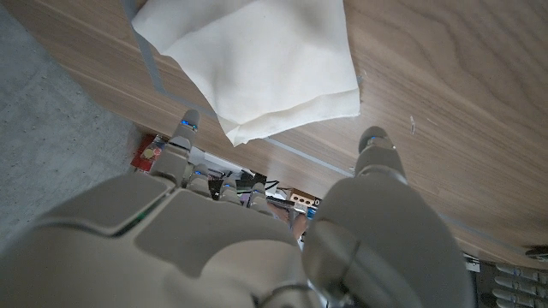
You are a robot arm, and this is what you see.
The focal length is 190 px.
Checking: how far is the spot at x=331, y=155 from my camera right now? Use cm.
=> 38.2 centimeters
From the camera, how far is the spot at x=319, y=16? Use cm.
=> 15.5 centimeters
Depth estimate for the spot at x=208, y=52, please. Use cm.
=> 20.4 centimeters
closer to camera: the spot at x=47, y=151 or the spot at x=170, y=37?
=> The spot at x=170, y=37
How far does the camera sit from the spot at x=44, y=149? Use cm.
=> 45.7 centimeters
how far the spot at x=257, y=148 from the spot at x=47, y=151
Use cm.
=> 51.9 centimeters
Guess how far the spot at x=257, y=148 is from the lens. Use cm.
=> 44.8 centimeters
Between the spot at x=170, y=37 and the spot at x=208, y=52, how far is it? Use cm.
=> 4.4 centimeters
